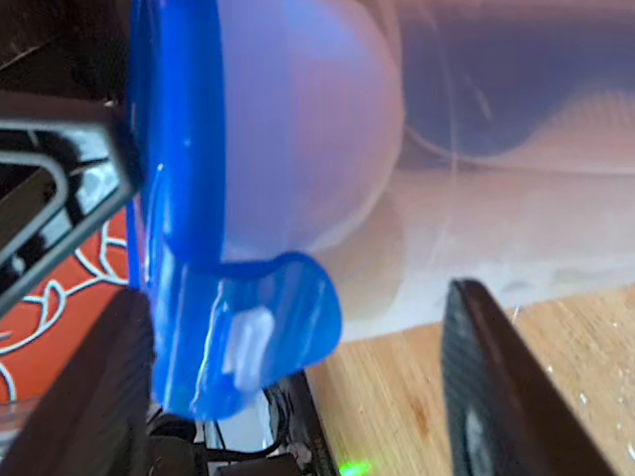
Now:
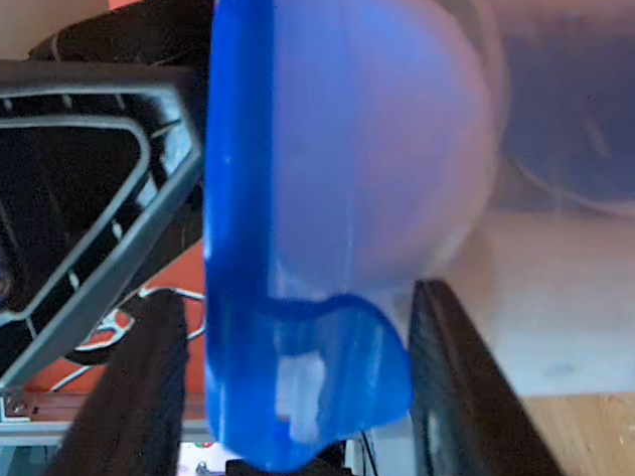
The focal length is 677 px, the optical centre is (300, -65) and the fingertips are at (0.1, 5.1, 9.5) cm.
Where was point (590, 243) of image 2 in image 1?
[473, 192]
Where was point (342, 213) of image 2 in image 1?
[283, 183]
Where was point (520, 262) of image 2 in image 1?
[420, 212]
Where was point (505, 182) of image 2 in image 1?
[405, 147]
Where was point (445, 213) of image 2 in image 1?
[365, 176]
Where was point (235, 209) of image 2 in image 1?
[190, 187]
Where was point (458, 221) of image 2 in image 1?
[375, 182]
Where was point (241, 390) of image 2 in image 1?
[189, 350]
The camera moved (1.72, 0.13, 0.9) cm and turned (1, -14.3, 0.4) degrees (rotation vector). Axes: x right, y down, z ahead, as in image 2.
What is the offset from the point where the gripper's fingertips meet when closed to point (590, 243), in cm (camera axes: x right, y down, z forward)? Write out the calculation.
In image 1: (473, 192)
Lens distortion: small
Corrected for the turn = (473, 192) rotated by (-1, 14.3, -0.4) degrees = (674, 231)
Parallax in x = 674 - 590 = 84 px
Pixels from centre = 674 - 300 = 374 px
Depth = (focal length × move right - pixels from centre × move ahead) / parallax = (677 × 1.72 - 374 × 0.9) / 84 = (1164.44 - 336.6) / 84 = 827.84 / 84 = 9.9 cm
Right of the camera ≈ 4.2 cm
Down from the camera ≈ 4.2 cm
Offset = (right, down, depth) - fingertips = (4.2, 4.2, 9.9) - (0.1, 5.1, 9.5) = (4.1, -0.9, 0.4) cm
If I closed now, would that point be between the fingertips? maybe
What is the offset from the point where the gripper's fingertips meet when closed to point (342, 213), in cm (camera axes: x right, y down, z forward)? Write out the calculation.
In image 1: (283, 183)
Lens distortion: small
Corrected for the turn = (283, 183) rotated by (-1, 14.3, -0.4) degrees = (457, 203)
Parallax in x = 457 - 342 = 115 px
Pixels from centre = 457 - 300 = 157 px
Depth = (focal length × move right - pixels from centre × move ahead) / parallax = (677 × 1.72 - 157 × 0.9) / 115 = (1164.44 - 141.3) / 115 = 1023.14 / 115 = 8.9 cm
Right of the camera ≈ 0.6 cm
Down from the camera ≈ 3.4 cm
Offset = (right, down, depth) - fingertips = (0.6, 3.4, 8.9) - (0.1, 5.1, 9.5) = (0.5, -1.7, -0.6) cm
If I closed now, would that point be between the fingertips? maybe
